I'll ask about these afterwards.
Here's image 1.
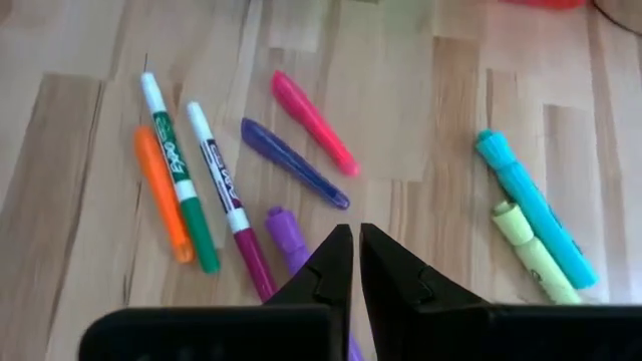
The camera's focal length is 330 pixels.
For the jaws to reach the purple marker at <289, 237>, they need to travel 32 mm left, 45 mm down and 76 mm forward.
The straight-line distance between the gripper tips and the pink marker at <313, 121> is 123 mm.
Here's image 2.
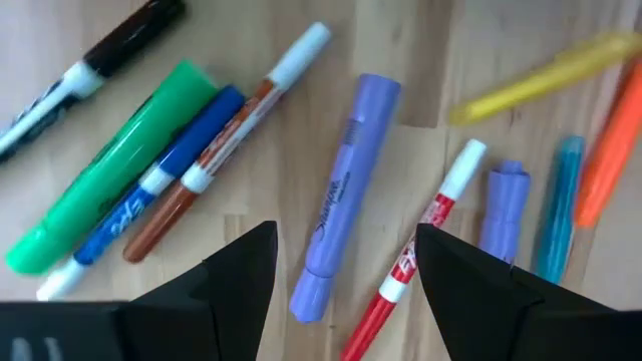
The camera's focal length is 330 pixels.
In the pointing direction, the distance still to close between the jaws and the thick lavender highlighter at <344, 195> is 40 mm.
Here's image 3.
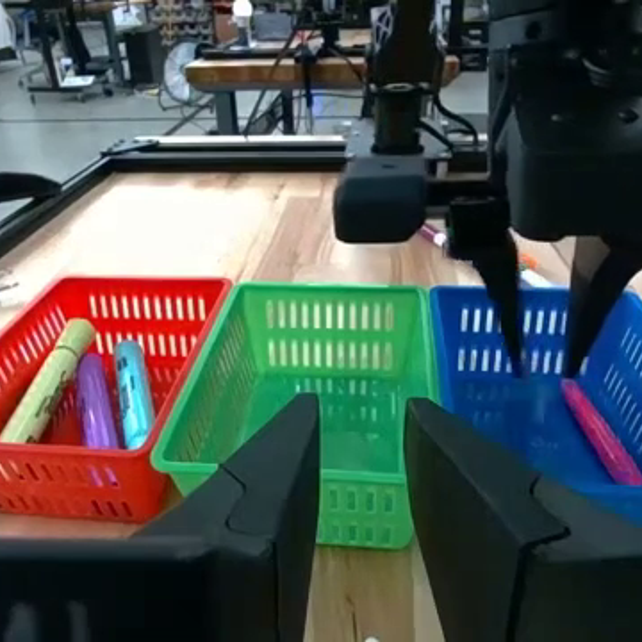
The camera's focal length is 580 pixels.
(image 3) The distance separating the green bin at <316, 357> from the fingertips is 250 mm.
